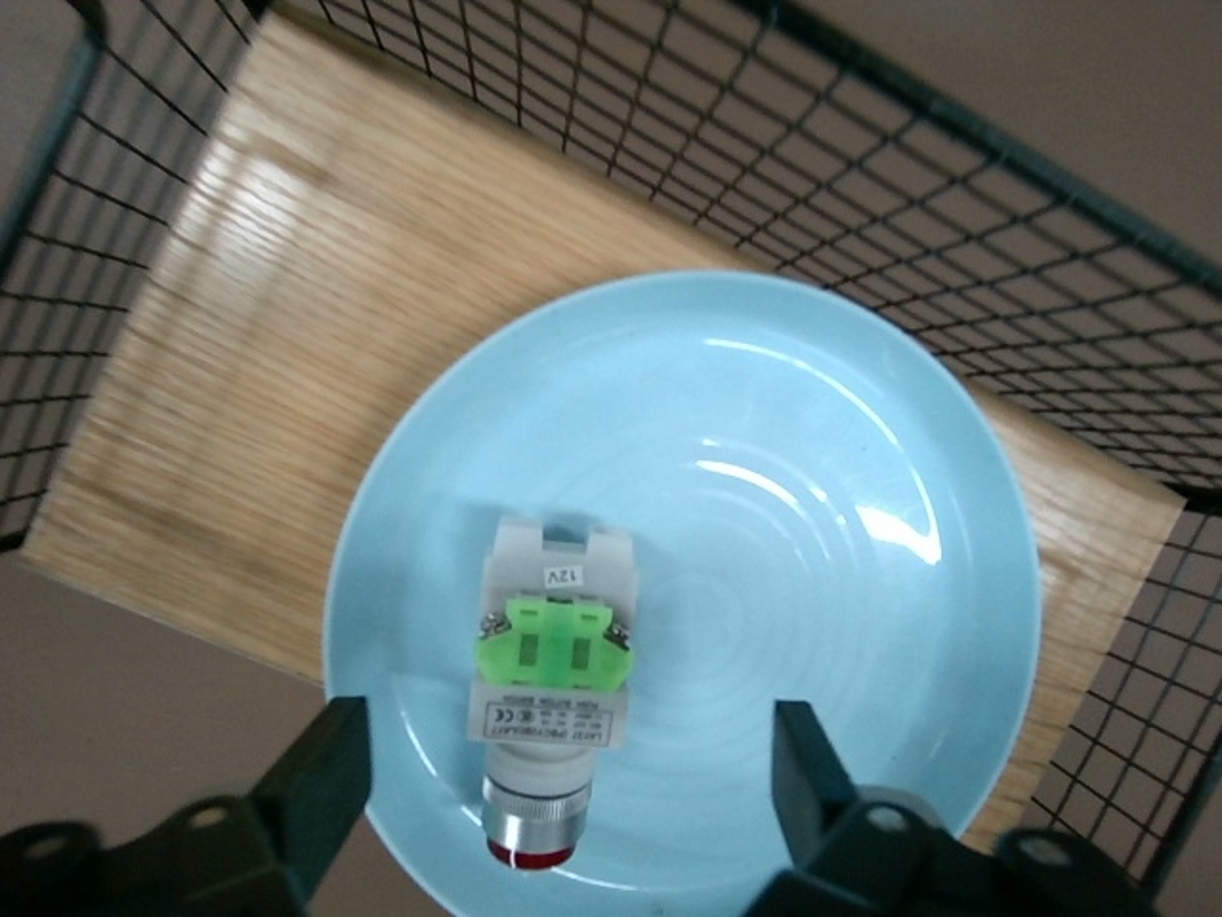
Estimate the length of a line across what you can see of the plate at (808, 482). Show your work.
True size ≈ 18.4 cm
Edge pixels: (329, 594), (1037, 594)
Size in the image = 1037 − 329 = 708 px
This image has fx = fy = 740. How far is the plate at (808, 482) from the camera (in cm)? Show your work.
Depth = focal length × true size ÷ size in the image = 740 × 18.4 ÷ 708 = 19.2 cm
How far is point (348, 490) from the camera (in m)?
0.191
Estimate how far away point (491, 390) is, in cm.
18.0
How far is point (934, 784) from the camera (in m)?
0.211
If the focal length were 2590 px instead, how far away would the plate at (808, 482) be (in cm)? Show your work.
Depth = focal length × true size ÷ size in the image = 2590 × 18.4 ÷ 708 = 67.3 cm
